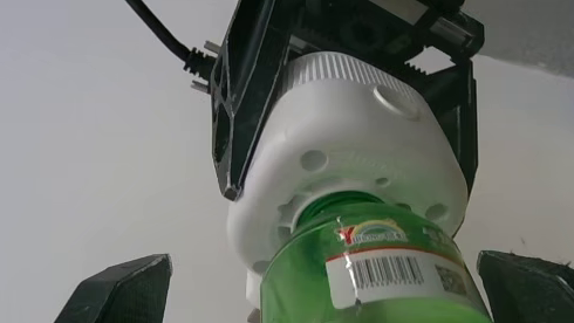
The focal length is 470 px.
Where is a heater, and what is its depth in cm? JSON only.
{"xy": [344, 158], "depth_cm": 10.1}
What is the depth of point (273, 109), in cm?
11.2
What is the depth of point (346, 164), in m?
0.102
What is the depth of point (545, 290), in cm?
7.8
